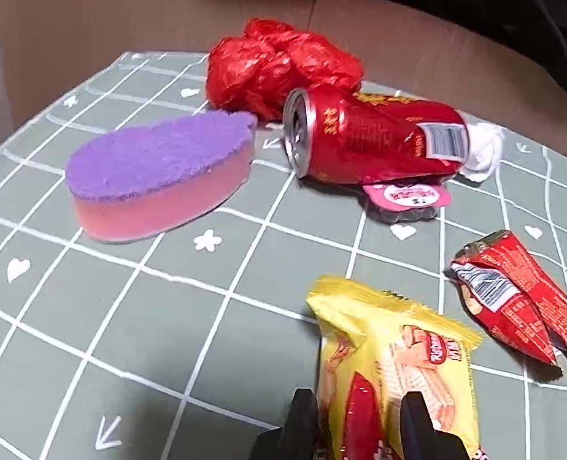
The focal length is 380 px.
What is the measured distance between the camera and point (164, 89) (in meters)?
0.29

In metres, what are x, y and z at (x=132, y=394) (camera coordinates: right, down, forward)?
(-0.060, 0.058, 0.124)

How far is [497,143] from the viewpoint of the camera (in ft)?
0.79

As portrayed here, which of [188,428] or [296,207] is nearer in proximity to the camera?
[188,428]

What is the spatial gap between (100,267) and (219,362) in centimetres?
7.6

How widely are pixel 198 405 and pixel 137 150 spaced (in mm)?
126

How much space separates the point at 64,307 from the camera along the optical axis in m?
0.15

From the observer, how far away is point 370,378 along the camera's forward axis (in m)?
0.11

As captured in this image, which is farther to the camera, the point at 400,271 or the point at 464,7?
the point at 464,7

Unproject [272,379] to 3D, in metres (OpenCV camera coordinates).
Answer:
(-0.005, 0.056, 0.135)

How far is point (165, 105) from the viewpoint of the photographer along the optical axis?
27.8 cm

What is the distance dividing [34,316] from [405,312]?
0.16m

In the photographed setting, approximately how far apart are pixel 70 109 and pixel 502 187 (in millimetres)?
349

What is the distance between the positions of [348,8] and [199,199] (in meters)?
0.23

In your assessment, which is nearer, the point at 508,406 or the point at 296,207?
the point at 508,406

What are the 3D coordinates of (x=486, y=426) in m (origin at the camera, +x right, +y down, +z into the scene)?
(0.082, 0.080, 0.123)

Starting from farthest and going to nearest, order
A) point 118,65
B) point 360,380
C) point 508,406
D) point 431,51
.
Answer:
point 118,65, point 431,51, point 508,406, point 360,380

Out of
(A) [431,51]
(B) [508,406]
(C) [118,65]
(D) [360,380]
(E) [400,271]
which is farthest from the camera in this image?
(C) [118,65]

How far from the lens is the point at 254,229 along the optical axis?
0.19 meters

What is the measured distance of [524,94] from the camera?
271 mm

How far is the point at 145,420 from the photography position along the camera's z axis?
0.12 meters

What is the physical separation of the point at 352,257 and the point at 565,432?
138 millimetres

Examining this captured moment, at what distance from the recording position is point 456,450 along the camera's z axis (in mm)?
72
